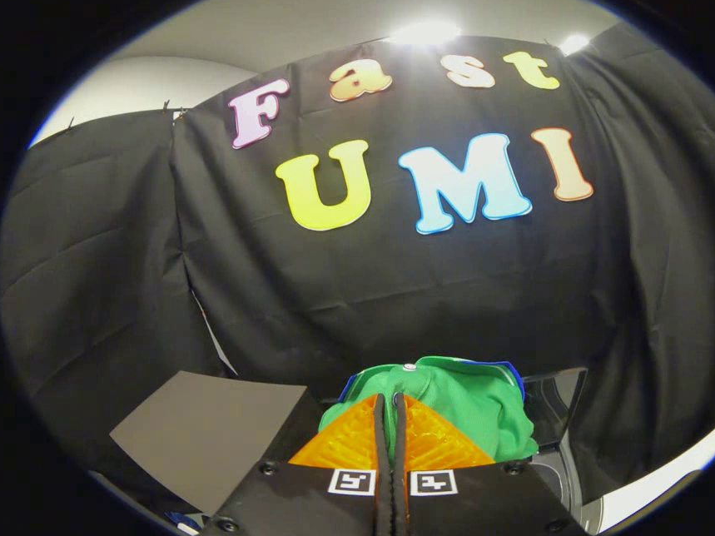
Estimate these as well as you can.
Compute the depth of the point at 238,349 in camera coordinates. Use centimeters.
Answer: 98 cm
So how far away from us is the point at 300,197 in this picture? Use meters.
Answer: 0.88 m
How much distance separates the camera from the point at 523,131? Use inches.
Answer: 25 in
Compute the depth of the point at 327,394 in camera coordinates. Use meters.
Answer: 0.99 m
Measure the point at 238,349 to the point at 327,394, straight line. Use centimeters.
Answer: 42 cm
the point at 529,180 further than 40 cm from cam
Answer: yes
